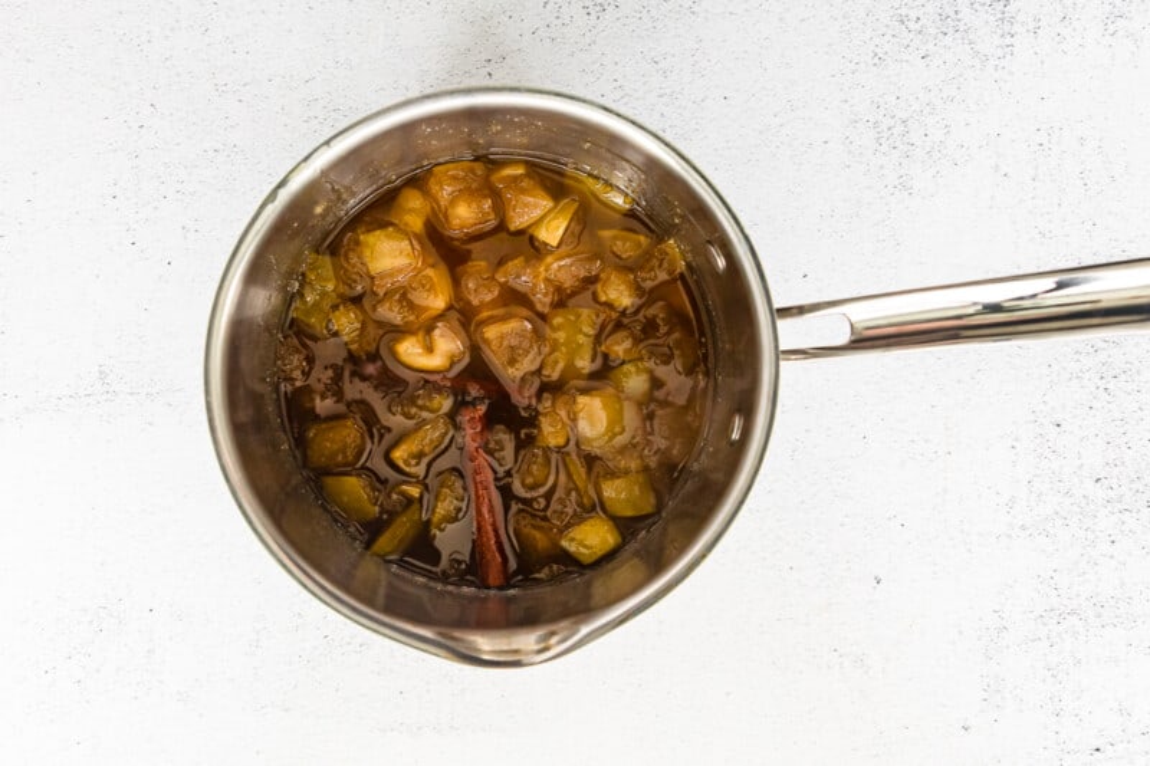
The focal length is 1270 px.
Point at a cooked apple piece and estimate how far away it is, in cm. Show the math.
Pixel: (512, 351)
Opposite edges: (498, 311), (531, 403)
Apparent span = sqrt((531 - 498)^2 + (403 - 311)^2) = 98 px
True span: about 2.8 cm
Distance = focal length * true span / apparent span = 1270 * 2.8 / 98 = 36.3 cm
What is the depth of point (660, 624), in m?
0.428
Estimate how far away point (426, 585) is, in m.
0.367
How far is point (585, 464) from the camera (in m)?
0.367
